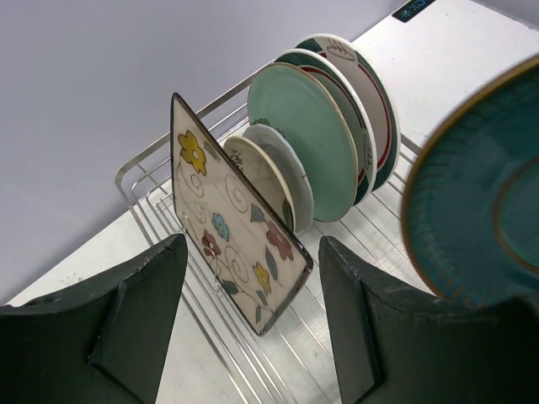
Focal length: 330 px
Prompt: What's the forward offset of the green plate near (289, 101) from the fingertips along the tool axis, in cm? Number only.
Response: 24.8

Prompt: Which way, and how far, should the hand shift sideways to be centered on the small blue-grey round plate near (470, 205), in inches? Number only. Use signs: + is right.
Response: 3.8

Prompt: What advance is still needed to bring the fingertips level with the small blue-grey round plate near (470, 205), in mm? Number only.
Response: 10

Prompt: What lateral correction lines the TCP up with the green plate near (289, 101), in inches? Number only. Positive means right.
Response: 1.3

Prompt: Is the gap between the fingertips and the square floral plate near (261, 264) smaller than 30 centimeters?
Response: Yes.

